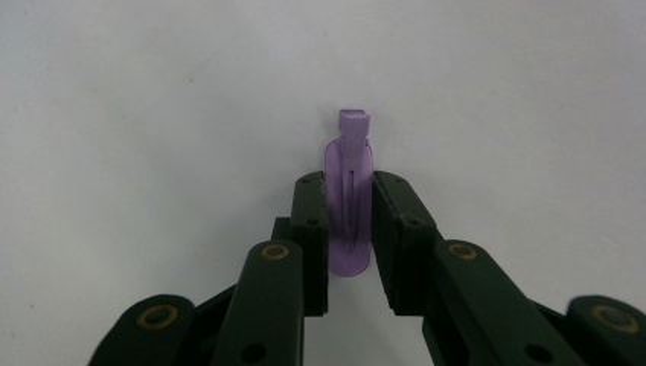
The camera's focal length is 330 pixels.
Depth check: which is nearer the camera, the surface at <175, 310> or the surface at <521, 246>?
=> the surface at <175, 310>
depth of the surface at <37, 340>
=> ~11.8 cm
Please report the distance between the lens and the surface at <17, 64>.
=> ~10.5 cm
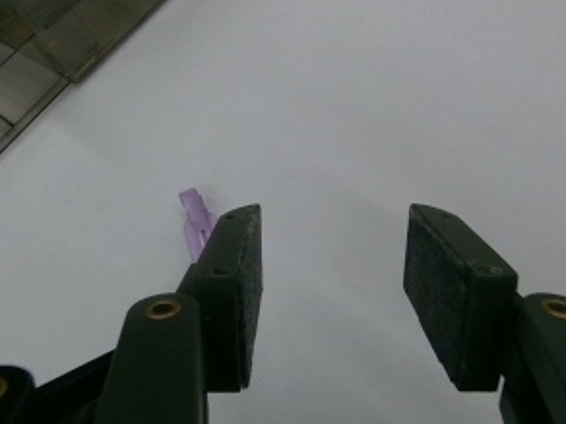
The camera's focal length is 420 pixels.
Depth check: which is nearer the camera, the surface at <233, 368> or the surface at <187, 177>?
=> the surface at <233, 368>
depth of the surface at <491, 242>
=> ~16.9 cm
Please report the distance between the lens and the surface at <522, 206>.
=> ~17.3 cm
